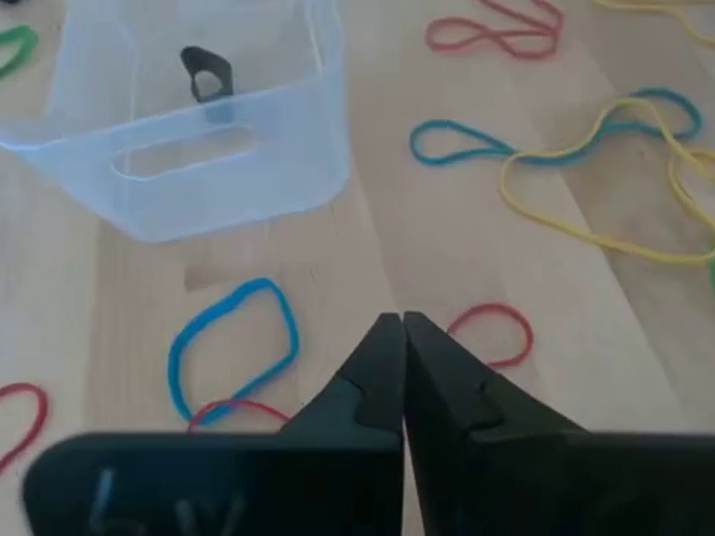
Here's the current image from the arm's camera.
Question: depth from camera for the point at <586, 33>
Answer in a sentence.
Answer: Seen from the camera, the point at <586, 33> lies at a depth of 27.9 cm.

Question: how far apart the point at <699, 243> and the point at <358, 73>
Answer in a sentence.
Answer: The distance from the point at <699, 243> to the point at <358, 73> is 19.5 cm.

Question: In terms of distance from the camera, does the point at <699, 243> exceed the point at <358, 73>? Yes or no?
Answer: No

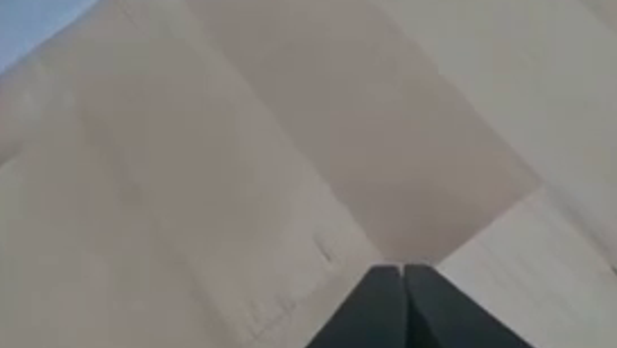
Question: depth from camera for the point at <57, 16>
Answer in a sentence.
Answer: Seen from the camera, the point at <57, 16> lies at a depth of 26.0 cm.

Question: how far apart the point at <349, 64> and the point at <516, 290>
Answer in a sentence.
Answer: The distance from the point at <349, 64> to the point at <516, 290> is 8.5 cm.

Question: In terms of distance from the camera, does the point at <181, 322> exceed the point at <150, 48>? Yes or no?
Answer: No

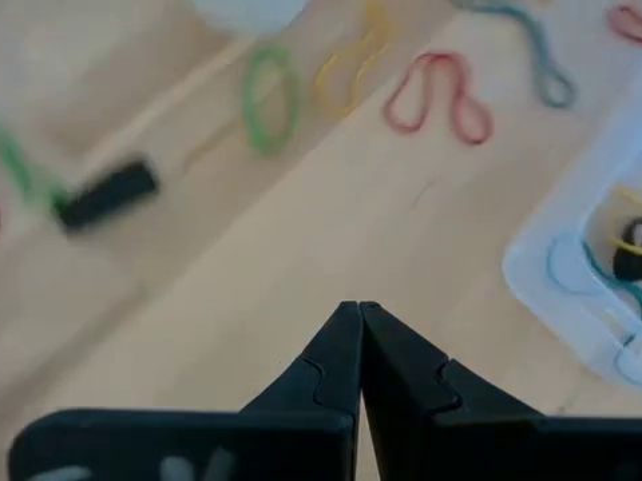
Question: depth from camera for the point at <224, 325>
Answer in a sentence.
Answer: Seen from the camera, the point at <224, 325> lies at a depth of 25.5 cm.

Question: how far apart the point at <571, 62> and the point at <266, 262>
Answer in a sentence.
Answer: The distance from the point at <571, 62> to the point at <266, 262> is 29.8 cm.

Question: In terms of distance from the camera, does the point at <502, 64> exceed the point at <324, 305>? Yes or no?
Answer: Yes

